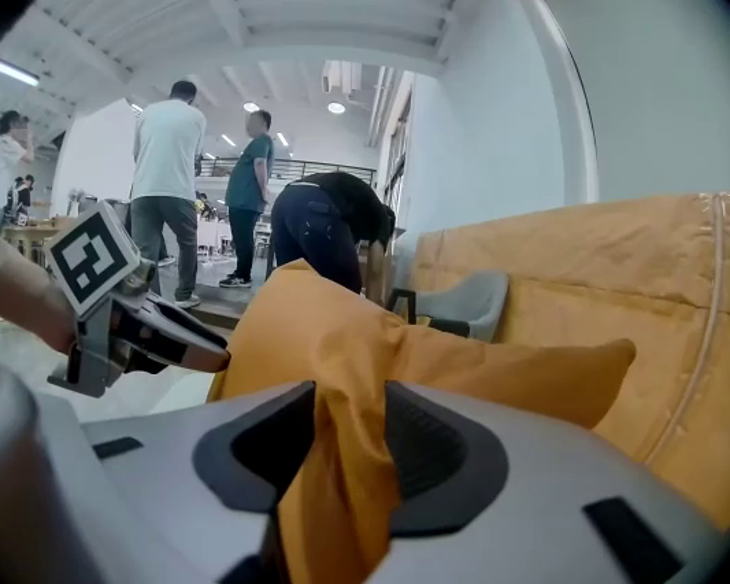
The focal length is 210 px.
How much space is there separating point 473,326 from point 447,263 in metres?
0.68

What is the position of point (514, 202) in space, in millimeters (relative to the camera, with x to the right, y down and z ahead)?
(614, -355, 711)

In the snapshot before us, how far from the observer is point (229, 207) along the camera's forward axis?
58.29 inches

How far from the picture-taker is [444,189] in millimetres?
1376

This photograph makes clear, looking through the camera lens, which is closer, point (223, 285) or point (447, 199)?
point (447, 199)

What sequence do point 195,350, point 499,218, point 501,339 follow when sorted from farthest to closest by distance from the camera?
point 499,218 → point 501,339 → point 195,350

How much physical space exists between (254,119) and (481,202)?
1907 millimetres

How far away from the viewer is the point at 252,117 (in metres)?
1.31

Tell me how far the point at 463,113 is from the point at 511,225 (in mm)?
1044

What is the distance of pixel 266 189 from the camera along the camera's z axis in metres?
1.53

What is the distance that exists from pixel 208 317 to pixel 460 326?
1.62m

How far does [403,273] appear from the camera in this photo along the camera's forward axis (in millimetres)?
1786

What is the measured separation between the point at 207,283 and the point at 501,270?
2260 mm

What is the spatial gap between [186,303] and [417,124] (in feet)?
10.31

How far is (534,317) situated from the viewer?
1.801ft

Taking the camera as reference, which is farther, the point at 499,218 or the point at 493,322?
the point at 499,218

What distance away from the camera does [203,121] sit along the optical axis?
84.0 cm

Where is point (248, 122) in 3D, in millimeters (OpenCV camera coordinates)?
(-998, -1482, 1323)

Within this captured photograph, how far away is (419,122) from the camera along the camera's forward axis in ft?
6.72

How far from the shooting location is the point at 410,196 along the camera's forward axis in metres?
2.25

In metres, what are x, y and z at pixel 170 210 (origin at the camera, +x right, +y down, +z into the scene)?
(-1.159, -0.480, 0.886)

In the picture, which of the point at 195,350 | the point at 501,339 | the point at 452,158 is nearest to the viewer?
the point at 195,350

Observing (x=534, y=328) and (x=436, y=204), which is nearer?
(x=534, y=328)
